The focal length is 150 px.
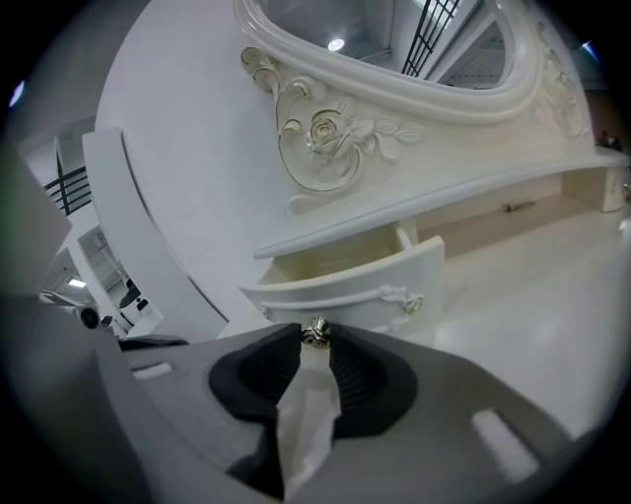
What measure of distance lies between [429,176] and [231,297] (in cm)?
78.3

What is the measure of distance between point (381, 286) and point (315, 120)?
8.79 inches

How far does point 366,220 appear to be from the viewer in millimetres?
106

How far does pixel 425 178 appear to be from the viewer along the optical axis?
0.174 meters

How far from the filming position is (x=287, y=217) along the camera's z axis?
317mm

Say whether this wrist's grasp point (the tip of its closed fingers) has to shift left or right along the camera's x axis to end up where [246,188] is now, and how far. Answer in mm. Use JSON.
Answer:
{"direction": "left", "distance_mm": 154}

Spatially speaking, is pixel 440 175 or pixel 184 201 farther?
pixel 184 201

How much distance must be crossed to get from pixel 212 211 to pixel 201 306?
64.4 cm

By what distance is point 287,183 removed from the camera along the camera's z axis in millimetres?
277

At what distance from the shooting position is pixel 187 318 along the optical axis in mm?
616

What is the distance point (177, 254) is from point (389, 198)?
91.8cm

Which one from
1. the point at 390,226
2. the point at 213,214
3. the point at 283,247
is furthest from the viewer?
the point at 213,214

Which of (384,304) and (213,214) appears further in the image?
(213,214)

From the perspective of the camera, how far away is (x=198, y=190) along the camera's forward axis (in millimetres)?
354

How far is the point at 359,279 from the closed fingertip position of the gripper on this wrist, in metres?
0.051

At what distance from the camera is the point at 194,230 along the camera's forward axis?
0.454 m

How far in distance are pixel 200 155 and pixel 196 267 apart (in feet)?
1.680

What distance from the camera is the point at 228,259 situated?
1.533ft

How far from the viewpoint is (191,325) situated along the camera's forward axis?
624mm

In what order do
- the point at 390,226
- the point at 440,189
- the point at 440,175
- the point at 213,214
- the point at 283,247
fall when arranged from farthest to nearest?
the point at 213,214 > the point at 440,175 > the point at 283,247 > the point at 390,226 > the point at 440,189

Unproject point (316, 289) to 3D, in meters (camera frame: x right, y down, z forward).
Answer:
(0.000, 0.027, 0.103)

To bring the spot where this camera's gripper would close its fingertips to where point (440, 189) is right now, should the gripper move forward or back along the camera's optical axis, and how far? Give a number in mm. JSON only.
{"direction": "back", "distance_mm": 22}

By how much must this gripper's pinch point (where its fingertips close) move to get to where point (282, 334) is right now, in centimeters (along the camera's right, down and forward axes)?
(-1.5, 0.1, -1.9)

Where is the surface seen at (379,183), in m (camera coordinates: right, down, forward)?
(0.094, -0.102, 0.202)

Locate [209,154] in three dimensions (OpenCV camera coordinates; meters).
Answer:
(-0.270, -0.245, 0.286)

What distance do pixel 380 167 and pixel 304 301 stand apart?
0.205 metres

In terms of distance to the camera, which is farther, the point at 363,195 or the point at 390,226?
the point at 363,195
